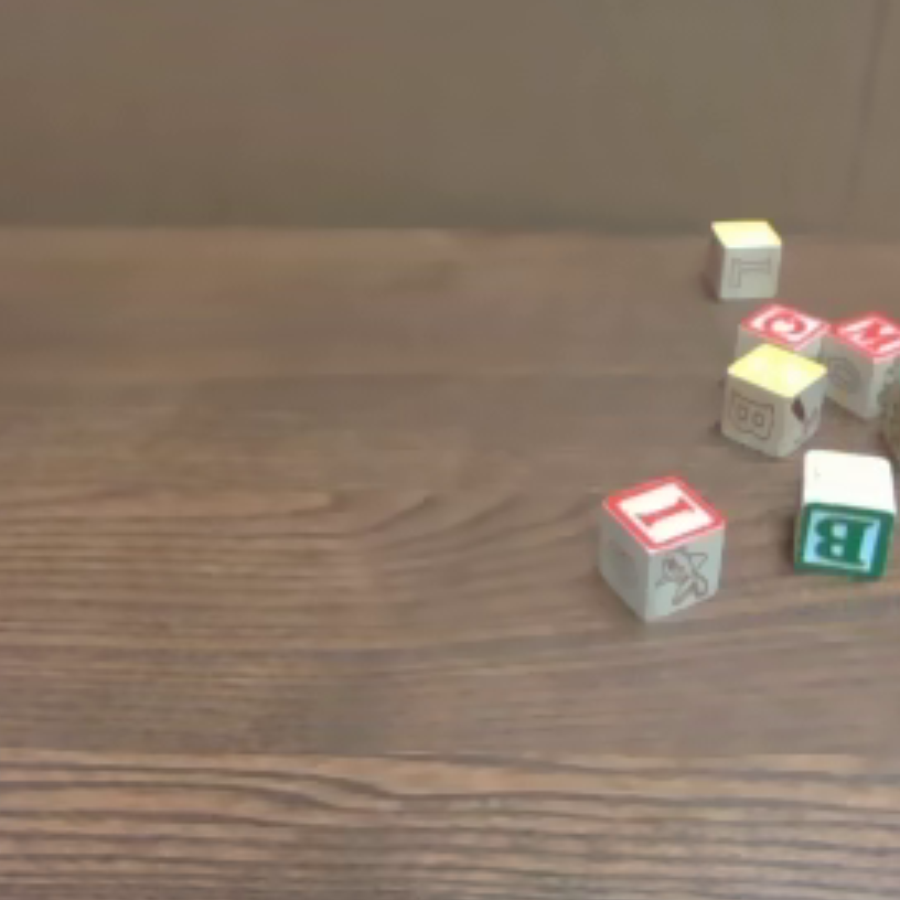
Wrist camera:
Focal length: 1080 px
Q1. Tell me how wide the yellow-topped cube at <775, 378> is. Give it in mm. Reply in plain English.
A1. To fit around the yellow-topped cube at <775, 378>, the fingers should spread 37 mm.

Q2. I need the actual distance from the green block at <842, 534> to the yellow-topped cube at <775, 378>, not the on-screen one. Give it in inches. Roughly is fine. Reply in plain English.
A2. Straight-line distance, the green block at <842, 534> to the yellow-topped cube at <775, 378>: 3 in.

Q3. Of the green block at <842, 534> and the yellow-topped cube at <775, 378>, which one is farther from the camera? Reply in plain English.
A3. Depth comparison of the yellow-topped cube at <775, 378> and the green block at <842, 534>: the farther is the yellow-topped cube.

